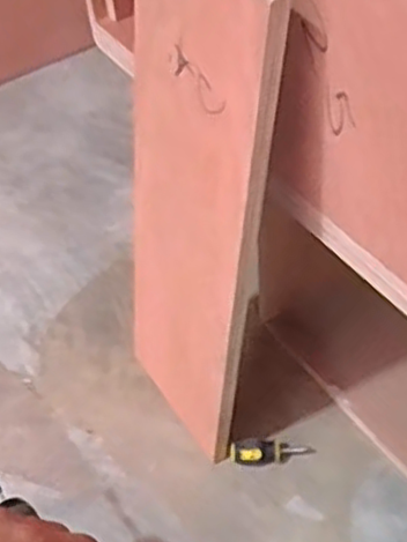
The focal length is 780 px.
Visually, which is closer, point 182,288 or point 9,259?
point 182,288

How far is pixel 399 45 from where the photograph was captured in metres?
0.553

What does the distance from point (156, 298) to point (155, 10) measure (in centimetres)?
34.4

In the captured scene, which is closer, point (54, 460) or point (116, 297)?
point (54, 460)

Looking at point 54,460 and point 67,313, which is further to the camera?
point 67,313

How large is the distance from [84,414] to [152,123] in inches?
16.45

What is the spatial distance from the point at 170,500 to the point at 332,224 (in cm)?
40.5

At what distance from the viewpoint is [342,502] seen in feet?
2.971

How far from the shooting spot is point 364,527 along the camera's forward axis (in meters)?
0.883

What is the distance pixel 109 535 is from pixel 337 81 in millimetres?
580

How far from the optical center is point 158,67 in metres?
0.741

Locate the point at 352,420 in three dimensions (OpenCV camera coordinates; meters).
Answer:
(0.186, 0.187, 0.962)

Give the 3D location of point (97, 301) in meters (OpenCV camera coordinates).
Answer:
(-0.150, 0.044, 1.129)

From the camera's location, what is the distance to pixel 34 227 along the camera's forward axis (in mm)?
1261

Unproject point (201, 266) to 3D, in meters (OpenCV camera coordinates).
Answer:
(-0.002, -0.004, 0.815)

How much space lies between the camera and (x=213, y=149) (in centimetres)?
71.5

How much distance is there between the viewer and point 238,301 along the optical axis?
774 millimetres

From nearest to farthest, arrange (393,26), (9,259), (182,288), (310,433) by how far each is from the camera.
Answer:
(393,26) → (182,288) → (310,433) → (9,259)

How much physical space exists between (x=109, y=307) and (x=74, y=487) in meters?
0.271

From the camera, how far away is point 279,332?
3.530 feet

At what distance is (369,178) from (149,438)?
48.2 cm

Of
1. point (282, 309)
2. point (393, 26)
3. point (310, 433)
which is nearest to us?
point (393, 26)

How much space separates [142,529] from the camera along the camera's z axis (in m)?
0.908
